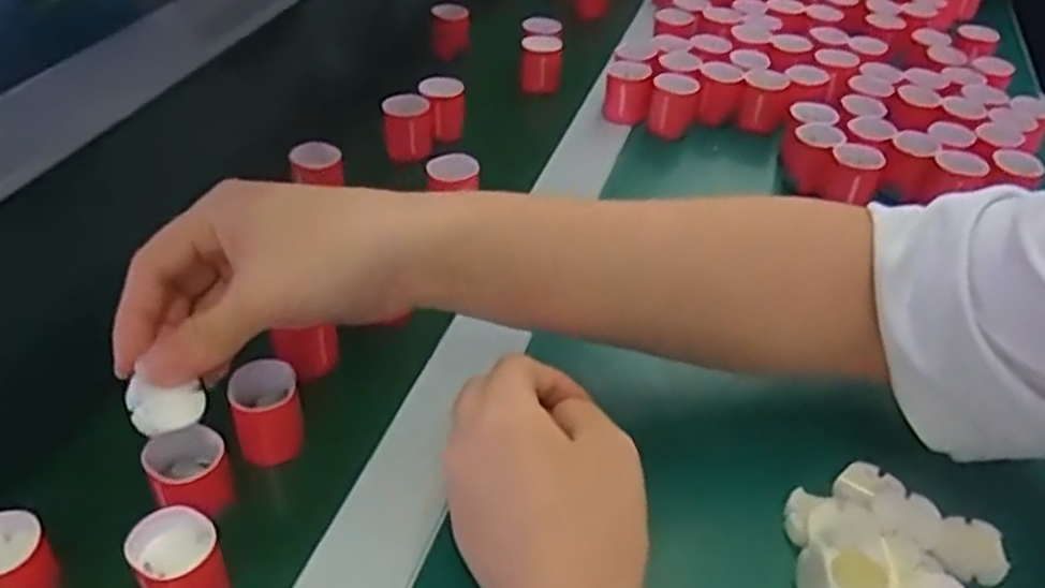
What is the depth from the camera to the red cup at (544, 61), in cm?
65.9
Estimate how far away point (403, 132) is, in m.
0.56
